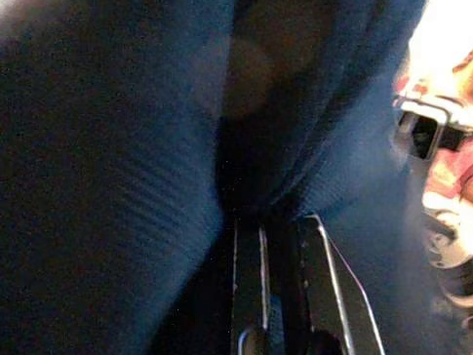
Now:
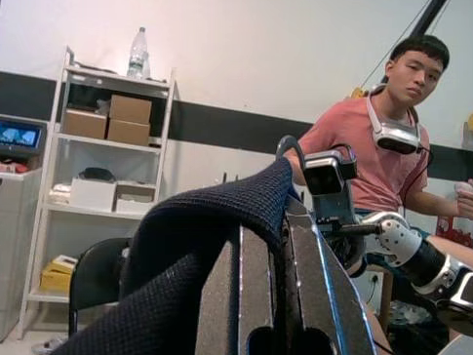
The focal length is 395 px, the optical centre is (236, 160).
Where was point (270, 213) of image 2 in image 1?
on the gripper
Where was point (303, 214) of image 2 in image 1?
on the gripper
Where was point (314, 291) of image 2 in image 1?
on the gripper
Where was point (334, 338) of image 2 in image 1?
on the gripper
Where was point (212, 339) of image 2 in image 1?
on the gripper
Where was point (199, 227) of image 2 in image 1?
on the gripper
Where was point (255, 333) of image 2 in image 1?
on the gripper
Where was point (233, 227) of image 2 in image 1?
on the gripper
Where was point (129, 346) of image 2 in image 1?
on the gripper
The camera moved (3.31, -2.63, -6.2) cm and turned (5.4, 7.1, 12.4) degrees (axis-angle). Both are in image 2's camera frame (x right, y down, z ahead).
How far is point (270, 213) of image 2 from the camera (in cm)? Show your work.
Match in image 1: it moves with the camera, so can't triangulate
Depth ≈ 9.1 cm
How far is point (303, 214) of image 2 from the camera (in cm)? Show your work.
Match in image 1: it moves with the camera, so can't triangulate
Depth ≈ 9.6 cm
